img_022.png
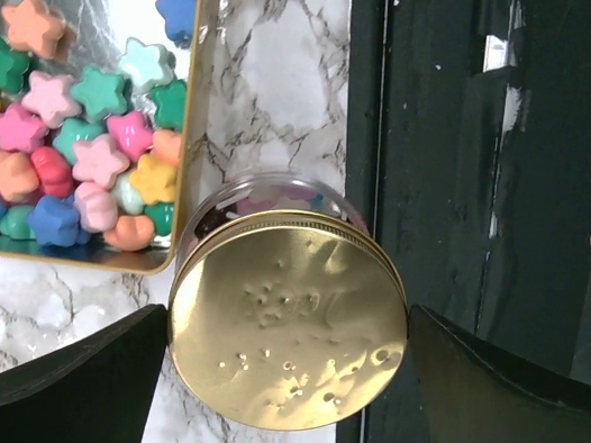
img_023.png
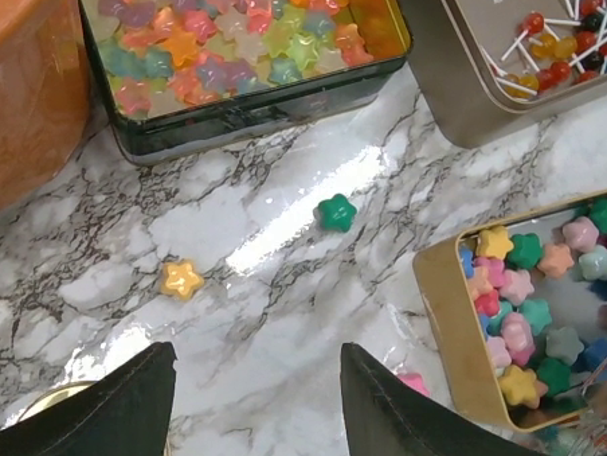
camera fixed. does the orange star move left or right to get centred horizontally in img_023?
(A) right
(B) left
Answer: A
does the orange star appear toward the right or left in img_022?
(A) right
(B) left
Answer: B
